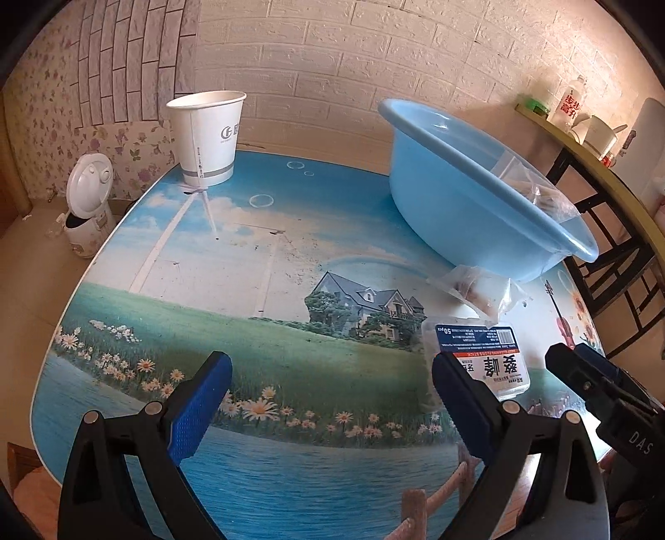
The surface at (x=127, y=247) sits six inches from the camera.
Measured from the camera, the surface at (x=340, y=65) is eighteen inches away.
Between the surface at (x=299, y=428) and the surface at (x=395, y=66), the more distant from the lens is the surface at (x=395, y=66).
